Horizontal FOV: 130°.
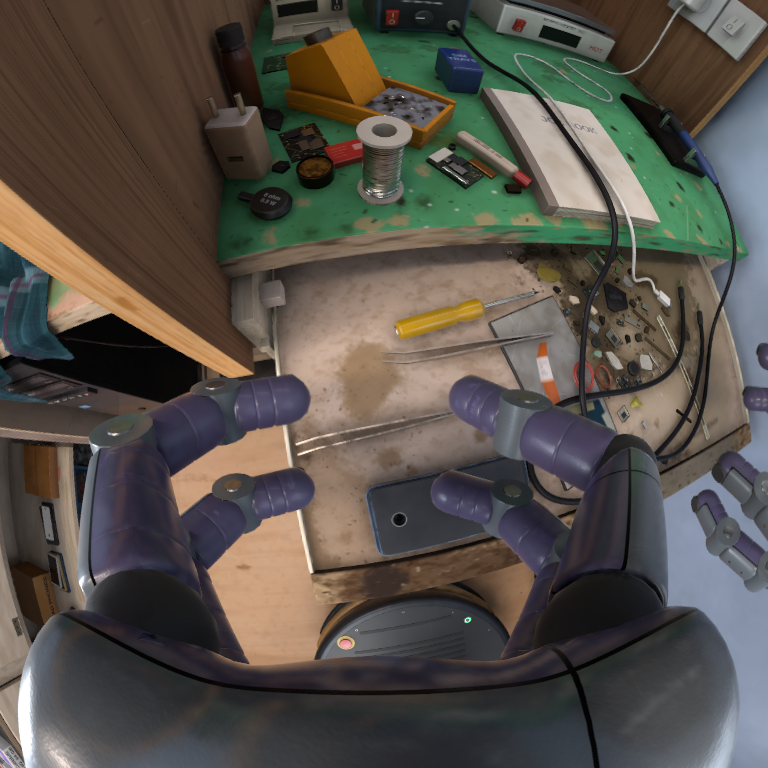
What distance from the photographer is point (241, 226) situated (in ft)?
0.60

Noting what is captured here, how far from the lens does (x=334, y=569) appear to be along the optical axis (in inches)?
8.38

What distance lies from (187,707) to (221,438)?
0.310 ft

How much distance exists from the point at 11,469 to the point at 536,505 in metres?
1.52

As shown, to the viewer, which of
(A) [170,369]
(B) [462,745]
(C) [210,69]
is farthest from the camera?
(A) [170,369]

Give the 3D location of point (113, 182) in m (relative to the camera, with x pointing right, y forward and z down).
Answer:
(-0.092, 0.074, -0.069)

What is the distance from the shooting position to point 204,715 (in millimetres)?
17

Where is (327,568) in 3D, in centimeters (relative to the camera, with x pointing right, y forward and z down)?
(-4.0, 21.5, 13.2)

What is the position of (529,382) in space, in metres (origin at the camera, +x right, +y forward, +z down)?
(0.112, 0.244, -0.001)

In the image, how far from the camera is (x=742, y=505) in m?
0.10

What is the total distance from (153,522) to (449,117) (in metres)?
0.30

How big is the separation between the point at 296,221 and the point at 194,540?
7.01 inches

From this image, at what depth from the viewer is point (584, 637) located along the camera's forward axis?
2.9 cm

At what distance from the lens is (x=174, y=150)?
0.12 metres

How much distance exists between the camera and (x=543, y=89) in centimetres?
23.6

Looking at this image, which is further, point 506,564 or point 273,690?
point 506,564

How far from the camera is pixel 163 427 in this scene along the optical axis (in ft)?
0.27

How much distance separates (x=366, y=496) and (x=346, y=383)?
8.0cm

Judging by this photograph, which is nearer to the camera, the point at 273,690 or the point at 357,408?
the point at 273,690

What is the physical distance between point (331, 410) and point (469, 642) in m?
0.89

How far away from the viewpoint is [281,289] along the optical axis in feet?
0.72

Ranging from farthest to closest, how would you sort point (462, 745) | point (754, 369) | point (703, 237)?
point (754, 369)
point (703, 237)
point (462, 745)

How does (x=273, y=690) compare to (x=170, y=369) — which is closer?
(x=273, y=690)
